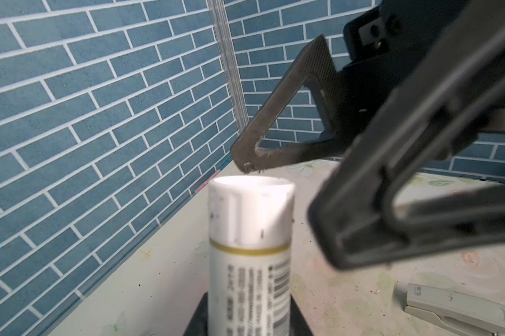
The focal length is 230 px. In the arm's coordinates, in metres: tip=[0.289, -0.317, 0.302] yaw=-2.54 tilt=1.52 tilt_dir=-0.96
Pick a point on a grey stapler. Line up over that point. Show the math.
Grey stapler: pixel (458, 317)
Going straight down, the gripper lands at: (242, 301)
Error right in the picture ~ 0.224 m
Error up in the picture ~ 0.105 m (as if seen from straight overhead; perspective puts the point's pixel below the landing spot)
Picture right, in the arm's axes = (cos(yaw), sin(yaw)) = (cos(-2.54), sin(-2.54)) = (-0.824, -0.566)
Picture up, in the arm's axes = (-sin(yaw), cos(yaw)) = (0.566, -0.824)
Move = error right * picture right + error up * picture up = 0.224 * (-0.824, -0.566) + 0.105 * (0.566, -0.824) = (-0.125, -0.213) m
Goal = tip + move = (0.289, -0.317) + (-0.125, -0.213) = (0.164, -0.530) m
Length of the move = sqrt((-0.125)**2 + (-0.213)**2) = 0.247 m
Lined up to begin with (within 0.02 m)? 0.247 >= 0.02, so no
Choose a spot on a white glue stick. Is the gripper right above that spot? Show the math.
White glue stick: pixel (250, 255)
Going straight down, the gripper lands at: (242, 301)
Error right in the picture ~ 0.010 m
Error up in the picture ~ -0.017 m (as if seen from straight overhead; perspective puts the point's pixel above the landing spot)
Picture right, in the arm's axes = (cos(yaw), sin(yaw)) = (cos(-2.54), sin(-2.54)) = (-0.824, -0.566)
Picture up, in the arm's axes = (-sin(yaw), cos(yaw)) = (0.566, -0.824)
Move = error right * picture right + error up * picture up = 0.010 * (-0.824, -0.566) + (-0.017) * (0.566, -0.824) = (-0.018, 0.008) m
Goal = tip + move = (0.289, -0.317) + (-0.018, 0.008) = (0.271, -0.309) m
Length of the move = sqrt((-0.018)**2 + 0.008**2) = 0.01970 m
Lined up (within 0.02 m)? 0.01970 < 0.02, so yes
